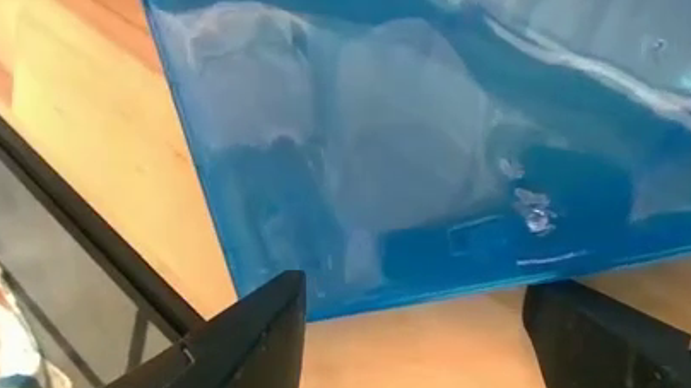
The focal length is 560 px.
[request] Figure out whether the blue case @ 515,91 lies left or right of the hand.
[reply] Right
